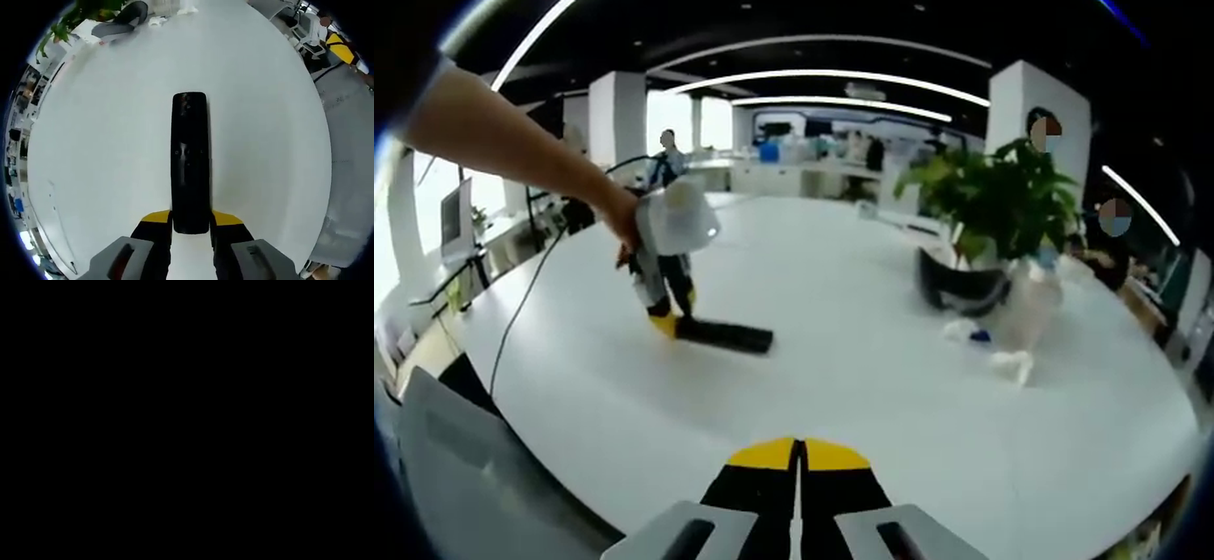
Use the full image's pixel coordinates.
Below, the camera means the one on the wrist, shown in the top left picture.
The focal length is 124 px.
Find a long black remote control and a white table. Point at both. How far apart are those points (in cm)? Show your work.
Long black remote control: at (190, 160), depth ≈ 10.6 cm
White table: at (105, 151), depth ≈ 13.1 cm
Offset in the image plane ≈ 11.2 cm
Depth offset = 13.1 - 10.6 = 2.5 cm
Distance = sqrt(offset in the image plane^2 + depth offset^2) = sqrt(11.2^2 + 2.5^2) = 11.5 cm
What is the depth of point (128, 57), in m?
0.152
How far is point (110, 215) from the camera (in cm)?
12.1
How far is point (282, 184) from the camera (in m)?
0.119
